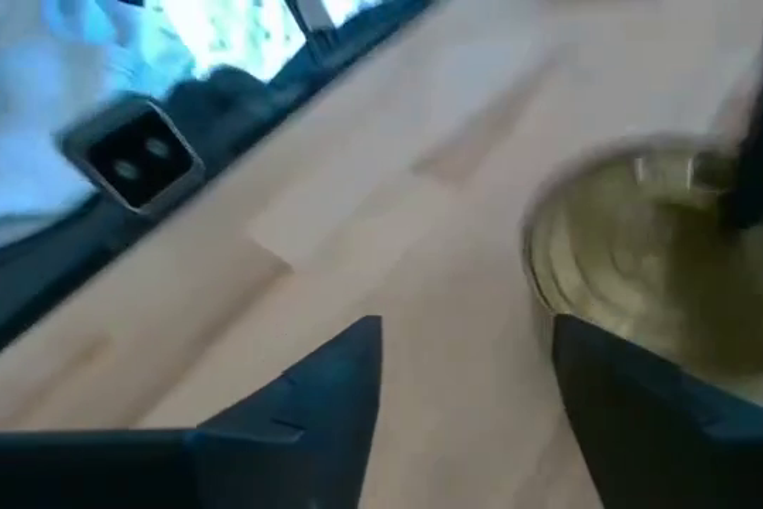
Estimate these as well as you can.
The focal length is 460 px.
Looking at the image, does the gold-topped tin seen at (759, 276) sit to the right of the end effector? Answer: yes
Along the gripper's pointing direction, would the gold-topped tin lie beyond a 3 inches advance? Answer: no
